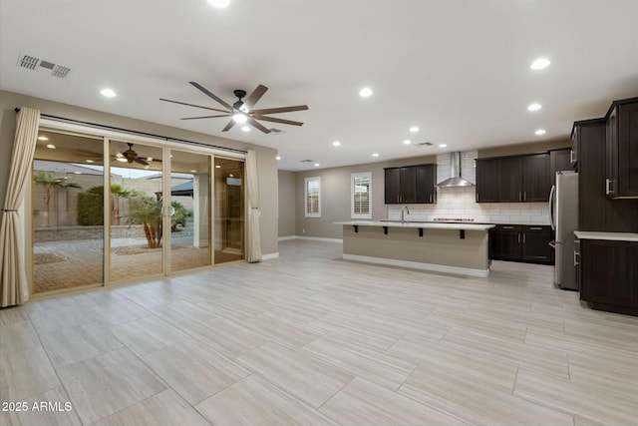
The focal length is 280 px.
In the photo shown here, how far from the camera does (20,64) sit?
3039mm

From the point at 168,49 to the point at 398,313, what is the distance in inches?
147

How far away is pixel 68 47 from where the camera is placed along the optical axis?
9.04ft

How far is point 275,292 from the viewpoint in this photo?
4.12m

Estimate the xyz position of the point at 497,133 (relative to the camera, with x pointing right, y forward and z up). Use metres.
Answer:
(3.71, 5.79, 1.65)

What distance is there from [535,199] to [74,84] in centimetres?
853

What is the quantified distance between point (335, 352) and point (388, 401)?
685 mm

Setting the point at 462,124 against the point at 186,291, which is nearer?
the point at 186,291

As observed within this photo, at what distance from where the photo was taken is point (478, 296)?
12.7 ft

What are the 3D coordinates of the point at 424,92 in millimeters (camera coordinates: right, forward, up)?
(1435, 3807, 1645)

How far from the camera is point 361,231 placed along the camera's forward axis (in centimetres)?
670

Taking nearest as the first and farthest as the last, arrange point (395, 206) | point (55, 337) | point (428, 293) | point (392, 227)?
point (55, 337) → point (428, 293) → point (392, 227) → point (395, 206)

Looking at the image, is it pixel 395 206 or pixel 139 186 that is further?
pixel 395 206

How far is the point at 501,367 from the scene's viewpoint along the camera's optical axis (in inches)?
84.1

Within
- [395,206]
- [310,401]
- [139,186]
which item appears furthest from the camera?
[395,206]

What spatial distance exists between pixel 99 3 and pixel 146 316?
3.02m

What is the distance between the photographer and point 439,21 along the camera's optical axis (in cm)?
237

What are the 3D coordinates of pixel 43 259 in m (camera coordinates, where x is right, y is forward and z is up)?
(-4.02, 4.07, -0.68)

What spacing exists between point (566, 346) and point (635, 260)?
1651 millimetres

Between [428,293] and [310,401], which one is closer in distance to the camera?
[310,401]

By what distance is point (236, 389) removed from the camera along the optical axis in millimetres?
1903

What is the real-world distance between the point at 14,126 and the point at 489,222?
919 centimetres

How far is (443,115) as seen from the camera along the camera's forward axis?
4.73 metres
